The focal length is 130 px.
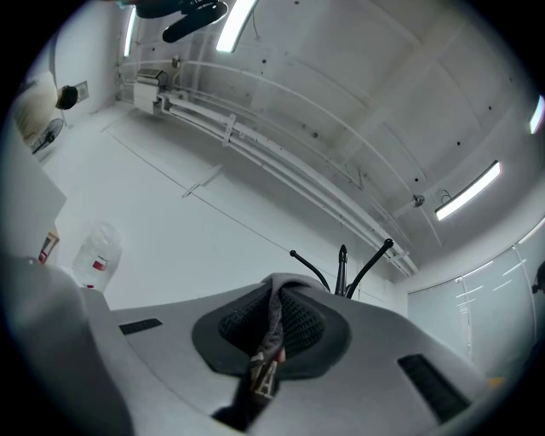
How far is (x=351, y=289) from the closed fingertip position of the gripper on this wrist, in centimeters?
30.1

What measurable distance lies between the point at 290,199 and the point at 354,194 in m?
1.053

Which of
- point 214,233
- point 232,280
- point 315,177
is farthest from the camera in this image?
point 315,177

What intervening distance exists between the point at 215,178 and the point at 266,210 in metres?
0.776

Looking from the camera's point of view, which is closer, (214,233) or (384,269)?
(214,233)

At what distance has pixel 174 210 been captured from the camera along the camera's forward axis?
107.5cm

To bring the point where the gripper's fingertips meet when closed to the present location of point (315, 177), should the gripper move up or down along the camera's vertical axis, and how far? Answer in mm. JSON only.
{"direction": "up", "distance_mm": 497}

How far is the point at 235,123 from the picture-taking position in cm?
117.8

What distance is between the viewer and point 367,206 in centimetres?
196.7

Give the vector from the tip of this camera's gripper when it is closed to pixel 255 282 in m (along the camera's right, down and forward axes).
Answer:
(-0.172, 0.528, 0.994)

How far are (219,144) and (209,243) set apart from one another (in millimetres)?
1658

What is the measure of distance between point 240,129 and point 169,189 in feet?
3.274

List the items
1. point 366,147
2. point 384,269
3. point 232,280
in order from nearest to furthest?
1. point 232,280
2. point 366,147
3. point 384,269

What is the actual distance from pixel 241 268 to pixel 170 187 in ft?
3.771

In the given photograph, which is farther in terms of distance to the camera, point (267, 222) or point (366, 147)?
point (366, 147)

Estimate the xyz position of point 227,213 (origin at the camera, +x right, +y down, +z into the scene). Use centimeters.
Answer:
(-50.1, -5.7, 133.0)

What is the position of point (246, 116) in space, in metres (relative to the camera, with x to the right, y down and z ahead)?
(-0.376, -1.368, 1.435)

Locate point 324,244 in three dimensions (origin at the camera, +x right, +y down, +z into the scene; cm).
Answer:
(71.2, 37.2, 174.4)

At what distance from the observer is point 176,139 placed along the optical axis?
1524 millimetres

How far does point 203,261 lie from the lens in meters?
0.997

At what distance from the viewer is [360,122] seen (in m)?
1.487

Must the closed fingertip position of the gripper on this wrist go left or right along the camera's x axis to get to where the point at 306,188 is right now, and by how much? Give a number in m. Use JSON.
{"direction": "right", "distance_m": 0.382}

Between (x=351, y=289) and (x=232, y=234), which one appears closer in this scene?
(x=351, y=289)

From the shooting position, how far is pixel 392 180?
6.127 feet

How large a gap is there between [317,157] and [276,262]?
1453mm

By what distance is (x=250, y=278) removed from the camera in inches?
43.30

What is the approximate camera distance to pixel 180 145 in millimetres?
1498
